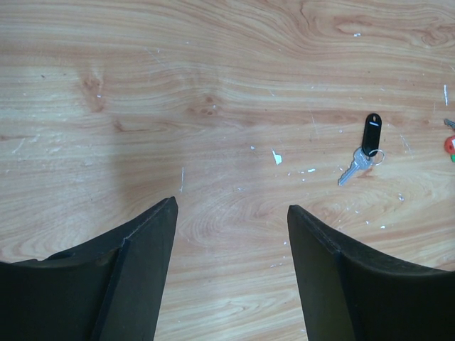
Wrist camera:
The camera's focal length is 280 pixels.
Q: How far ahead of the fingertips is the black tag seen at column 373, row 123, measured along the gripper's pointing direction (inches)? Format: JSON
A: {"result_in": 6.3}
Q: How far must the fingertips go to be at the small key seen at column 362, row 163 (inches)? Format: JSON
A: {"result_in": 8.5}
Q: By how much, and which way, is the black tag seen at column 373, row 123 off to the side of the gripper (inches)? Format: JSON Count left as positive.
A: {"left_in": -6.1}
